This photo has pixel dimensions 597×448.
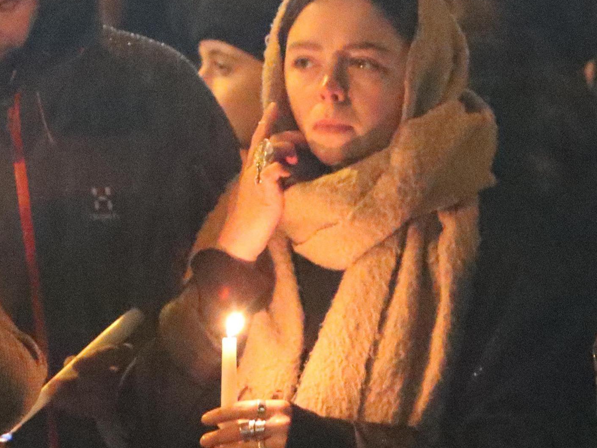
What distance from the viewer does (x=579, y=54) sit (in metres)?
9.33

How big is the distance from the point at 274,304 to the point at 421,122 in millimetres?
444

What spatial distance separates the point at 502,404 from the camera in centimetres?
798

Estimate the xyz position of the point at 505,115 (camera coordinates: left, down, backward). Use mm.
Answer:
(-386, -202, -8727)

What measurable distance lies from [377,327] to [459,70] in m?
0.52

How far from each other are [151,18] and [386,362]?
2.84m

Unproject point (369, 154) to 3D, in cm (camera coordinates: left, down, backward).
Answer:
(-12, -12, -811)

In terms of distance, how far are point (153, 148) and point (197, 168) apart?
0.34ft

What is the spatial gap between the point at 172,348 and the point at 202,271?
0.55 ft

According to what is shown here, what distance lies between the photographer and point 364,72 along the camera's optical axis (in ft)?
26.6

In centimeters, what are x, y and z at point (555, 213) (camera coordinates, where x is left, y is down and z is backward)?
(-46, -2, -830)

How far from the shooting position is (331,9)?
811 centimetres

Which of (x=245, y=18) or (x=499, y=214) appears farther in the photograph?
(x=245, y=18)

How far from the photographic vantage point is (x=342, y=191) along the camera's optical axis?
316 inches

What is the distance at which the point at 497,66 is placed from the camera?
892 centimetres

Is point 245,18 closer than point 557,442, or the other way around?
point 557,442

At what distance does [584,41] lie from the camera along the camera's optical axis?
942 cm

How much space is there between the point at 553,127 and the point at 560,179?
256 millimetres

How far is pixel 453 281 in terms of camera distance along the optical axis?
798 centimetres

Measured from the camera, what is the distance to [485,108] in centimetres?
823
